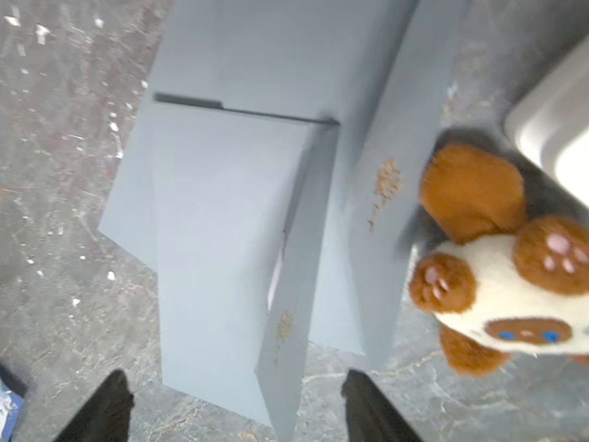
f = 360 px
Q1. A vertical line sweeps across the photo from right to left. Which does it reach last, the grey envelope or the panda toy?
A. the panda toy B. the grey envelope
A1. B

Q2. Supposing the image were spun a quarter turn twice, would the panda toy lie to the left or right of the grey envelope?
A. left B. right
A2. A

